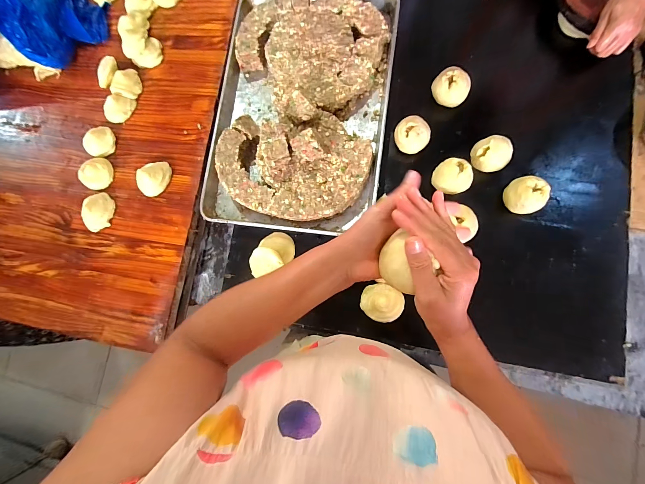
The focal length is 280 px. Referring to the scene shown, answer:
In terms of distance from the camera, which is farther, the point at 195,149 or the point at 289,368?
the point at 195,149

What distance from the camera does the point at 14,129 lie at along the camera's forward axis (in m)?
0.794

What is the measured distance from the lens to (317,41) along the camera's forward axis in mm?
658

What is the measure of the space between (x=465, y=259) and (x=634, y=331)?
59.4 centimetres

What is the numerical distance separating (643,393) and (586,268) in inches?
10.26

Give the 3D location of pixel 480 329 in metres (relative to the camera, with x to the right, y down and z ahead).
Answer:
(0.337, 0.186, 0.594)

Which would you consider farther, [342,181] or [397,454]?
[342,181]

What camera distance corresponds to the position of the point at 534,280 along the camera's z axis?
592mm

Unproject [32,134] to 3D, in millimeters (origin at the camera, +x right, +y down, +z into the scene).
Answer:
(-813, -302, 781)

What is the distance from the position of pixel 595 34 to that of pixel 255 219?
83.0 cm

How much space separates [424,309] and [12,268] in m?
1.015

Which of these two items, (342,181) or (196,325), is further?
(342,181)

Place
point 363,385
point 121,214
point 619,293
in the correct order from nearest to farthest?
point 363,385 → point 619,293 → point 121,214

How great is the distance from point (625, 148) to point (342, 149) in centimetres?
60.3

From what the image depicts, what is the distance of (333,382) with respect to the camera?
269 mm

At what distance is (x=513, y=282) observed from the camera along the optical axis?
0.595 meters

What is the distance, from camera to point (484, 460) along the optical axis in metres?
0.213

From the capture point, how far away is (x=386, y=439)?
23.6cm

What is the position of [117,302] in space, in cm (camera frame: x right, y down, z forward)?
(-49.0, 14.5, 66.6)

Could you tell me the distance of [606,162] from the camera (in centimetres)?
59.4

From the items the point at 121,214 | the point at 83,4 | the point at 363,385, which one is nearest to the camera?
the point at 363,385

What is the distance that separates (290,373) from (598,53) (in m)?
0.873

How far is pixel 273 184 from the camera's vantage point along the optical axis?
2.044ft
